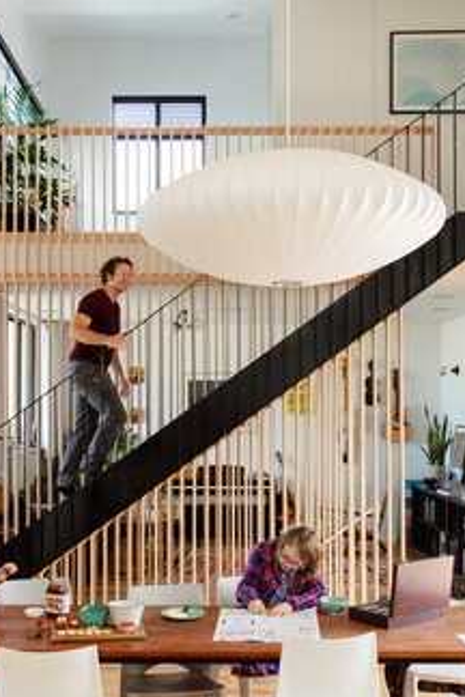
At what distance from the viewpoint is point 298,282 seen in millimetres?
3552

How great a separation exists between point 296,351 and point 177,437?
1.03 metres

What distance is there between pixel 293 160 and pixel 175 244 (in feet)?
1.88

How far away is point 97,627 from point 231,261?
1611 millimetres

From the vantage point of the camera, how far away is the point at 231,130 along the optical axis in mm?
7355

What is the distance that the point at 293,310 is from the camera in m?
8.48

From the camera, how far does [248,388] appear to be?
6.52 metres

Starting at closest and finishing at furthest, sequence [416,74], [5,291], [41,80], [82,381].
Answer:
[82,381], [5,291], [416,74], [41,80]

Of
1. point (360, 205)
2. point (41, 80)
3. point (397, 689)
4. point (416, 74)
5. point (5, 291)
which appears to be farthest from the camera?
point (41, 80)

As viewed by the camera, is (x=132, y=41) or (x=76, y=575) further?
(x=132, y=41)

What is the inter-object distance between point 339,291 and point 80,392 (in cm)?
250

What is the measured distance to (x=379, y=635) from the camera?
3756 mm

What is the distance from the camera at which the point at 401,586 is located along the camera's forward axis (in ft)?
12.6

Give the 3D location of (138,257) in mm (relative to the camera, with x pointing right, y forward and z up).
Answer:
(-752, 7477, 727)

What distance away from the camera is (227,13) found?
10695mm

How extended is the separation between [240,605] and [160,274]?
361 centimetres

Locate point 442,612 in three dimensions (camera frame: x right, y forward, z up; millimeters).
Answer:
(924, 4080, -1164)

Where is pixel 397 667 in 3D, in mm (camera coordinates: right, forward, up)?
(853, 4773, -1658)

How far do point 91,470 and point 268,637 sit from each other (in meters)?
3.02

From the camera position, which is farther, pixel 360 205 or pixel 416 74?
pixel 416 74

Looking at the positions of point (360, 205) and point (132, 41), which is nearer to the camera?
point (360, 205)

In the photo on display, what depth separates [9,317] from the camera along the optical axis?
8.43 metres

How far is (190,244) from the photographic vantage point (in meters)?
3.29
